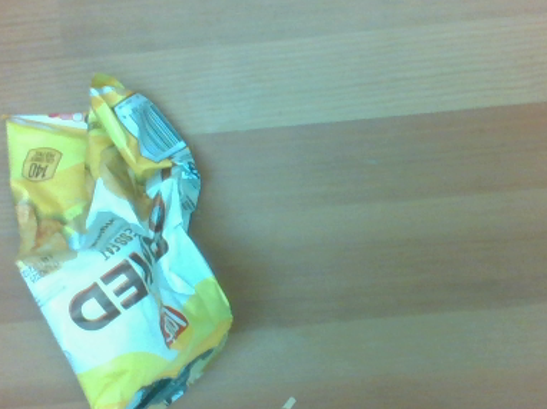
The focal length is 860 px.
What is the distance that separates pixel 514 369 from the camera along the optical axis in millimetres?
437

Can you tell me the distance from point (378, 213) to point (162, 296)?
4.85 inches

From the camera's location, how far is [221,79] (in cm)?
44.1

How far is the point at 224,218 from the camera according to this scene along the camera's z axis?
441 mm

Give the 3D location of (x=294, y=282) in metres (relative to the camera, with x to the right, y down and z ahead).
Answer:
(0.011, 0.040, 0.440)

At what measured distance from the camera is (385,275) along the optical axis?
43.8cm

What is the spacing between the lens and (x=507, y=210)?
437mm

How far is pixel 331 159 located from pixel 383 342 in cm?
9.6

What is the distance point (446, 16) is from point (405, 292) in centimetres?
14.1

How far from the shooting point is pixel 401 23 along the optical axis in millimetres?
439

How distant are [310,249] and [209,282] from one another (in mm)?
90

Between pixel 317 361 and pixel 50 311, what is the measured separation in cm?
13.4

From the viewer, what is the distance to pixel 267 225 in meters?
0.440

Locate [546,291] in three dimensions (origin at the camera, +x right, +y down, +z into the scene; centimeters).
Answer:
(13.7, 4.4, 43.7)

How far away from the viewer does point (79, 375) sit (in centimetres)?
41.9

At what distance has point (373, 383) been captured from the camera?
1.438 feet

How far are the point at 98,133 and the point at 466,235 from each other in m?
0.188

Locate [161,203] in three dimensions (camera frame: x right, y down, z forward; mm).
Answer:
(-51, 0, 390)
